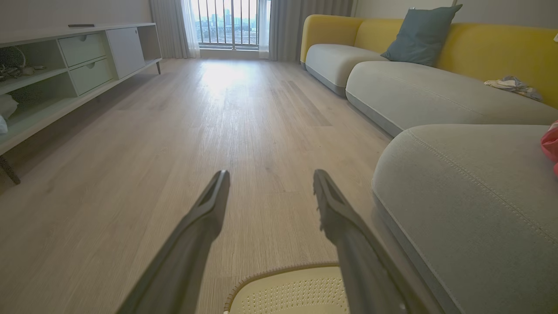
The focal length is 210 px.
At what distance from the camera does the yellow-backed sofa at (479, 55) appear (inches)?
46.8
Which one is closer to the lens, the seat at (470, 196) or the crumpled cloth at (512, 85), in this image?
seat
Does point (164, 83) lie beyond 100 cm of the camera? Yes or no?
Yes.
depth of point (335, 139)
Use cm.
122.8
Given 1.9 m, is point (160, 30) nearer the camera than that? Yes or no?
No.
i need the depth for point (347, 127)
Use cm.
137.0
